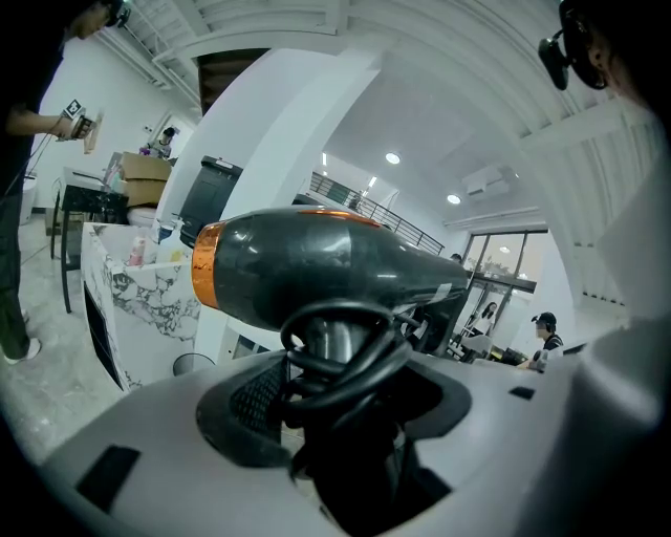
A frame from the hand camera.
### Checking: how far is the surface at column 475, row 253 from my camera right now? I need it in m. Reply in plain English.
From the viewpoint of this photo, the surface at column 475, row 253 is 5.74 m away.

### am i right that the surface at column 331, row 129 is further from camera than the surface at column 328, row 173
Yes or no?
No.

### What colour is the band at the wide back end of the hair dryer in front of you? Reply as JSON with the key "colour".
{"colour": "orange"}

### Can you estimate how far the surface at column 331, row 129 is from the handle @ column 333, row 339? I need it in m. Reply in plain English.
The handle @ column 333, row 339 and the surface at column 331, row 129 sit about 1.14 m from each other.

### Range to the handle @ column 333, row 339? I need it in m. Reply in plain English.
From the lens, the handle @ column 333, row 339 is about 0.09 m away.

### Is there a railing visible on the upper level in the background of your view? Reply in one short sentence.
Yes, there is a railing on the upper level.

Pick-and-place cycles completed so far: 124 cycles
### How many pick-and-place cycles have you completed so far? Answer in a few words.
124 cycles

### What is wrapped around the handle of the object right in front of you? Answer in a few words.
A black cord

